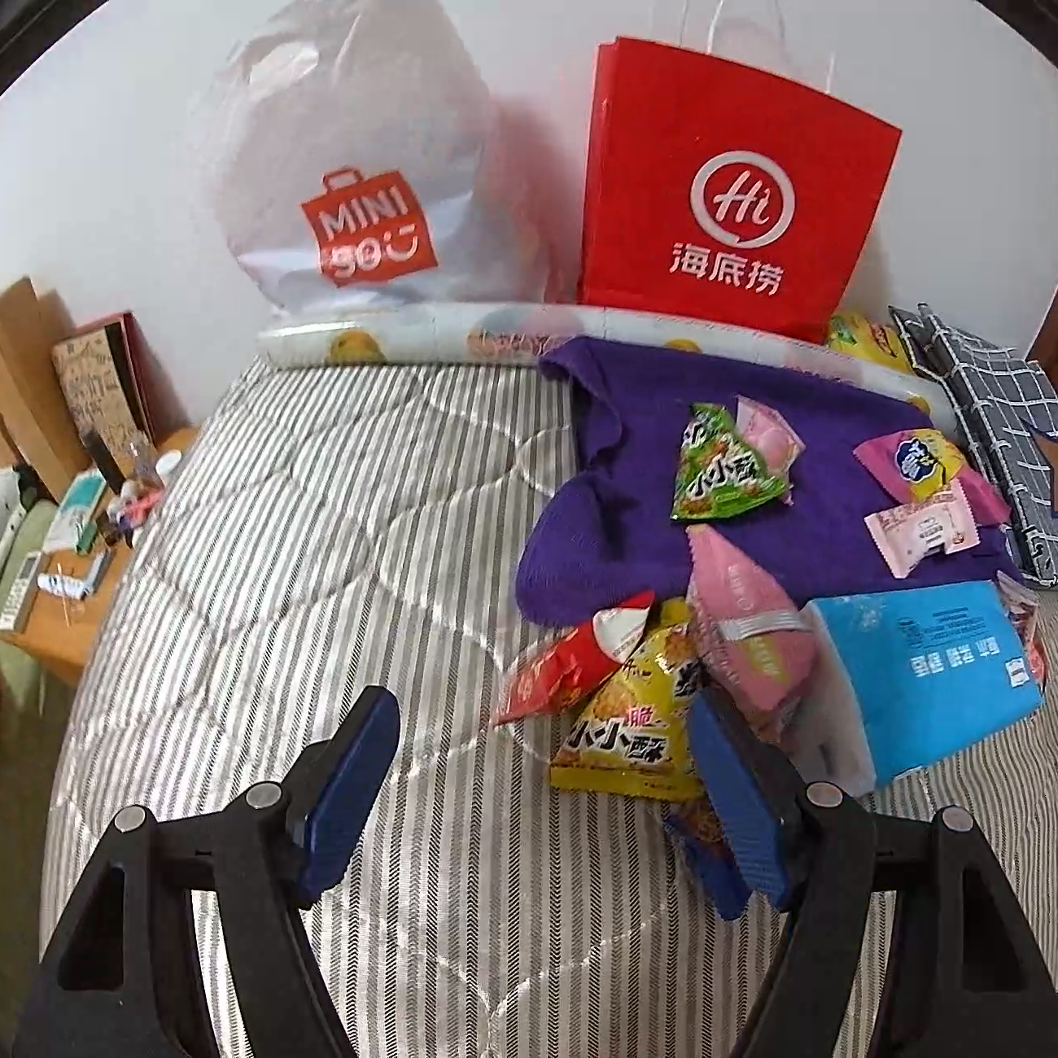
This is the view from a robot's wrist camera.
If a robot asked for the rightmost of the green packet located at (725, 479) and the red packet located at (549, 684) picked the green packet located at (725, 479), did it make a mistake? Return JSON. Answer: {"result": "no"}
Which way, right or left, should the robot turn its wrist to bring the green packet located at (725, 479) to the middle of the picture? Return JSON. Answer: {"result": "right"}
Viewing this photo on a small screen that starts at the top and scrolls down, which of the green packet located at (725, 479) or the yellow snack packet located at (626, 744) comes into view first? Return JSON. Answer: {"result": "the green packet"}
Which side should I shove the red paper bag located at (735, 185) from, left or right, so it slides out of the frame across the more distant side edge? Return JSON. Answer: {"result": "right"}
